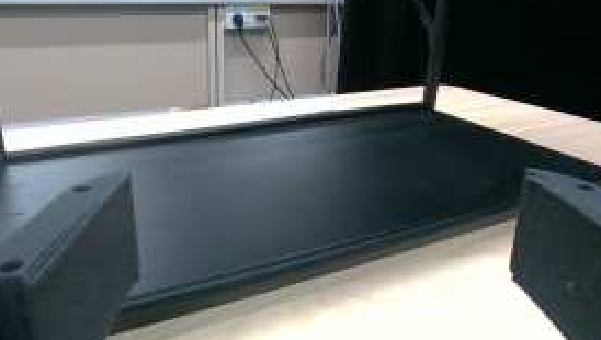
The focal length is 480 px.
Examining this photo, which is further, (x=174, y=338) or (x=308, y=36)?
(x=308, y=36)

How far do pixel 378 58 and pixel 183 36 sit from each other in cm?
61.3

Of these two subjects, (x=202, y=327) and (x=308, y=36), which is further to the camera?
(x=308, y=36)

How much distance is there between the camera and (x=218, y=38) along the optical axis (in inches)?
60.62

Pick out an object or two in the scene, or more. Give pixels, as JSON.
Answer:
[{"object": "bottom shelf", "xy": [262, 194]}]

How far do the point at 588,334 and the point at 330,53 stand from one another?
5.881ft

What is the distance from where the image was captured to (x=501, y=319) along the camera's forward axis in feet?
0.774

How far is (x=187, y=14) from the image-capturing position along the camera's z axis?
4.814 feet

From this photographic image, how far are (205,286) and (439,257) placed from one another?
0.471 ft

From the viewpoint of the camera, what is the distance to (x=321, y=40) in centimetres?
177.5

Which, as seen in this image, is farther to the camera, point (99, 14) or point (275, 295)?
point (99, 14)

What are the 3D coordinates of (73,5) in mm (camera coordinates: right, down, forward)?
(-629, -456, 1289)

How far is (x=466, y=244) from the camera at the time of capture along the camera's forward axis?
0.304m

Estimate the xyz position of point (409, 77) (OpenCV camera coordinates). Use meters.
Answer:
(0.313, -0.267, 1.385)

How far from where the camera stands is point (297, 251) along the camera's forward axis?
9.96 inches

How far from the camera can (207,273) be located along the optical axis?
0.752 feet

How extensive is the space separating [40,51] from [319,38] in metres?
0.936

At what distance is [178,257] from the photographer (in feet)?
0.779
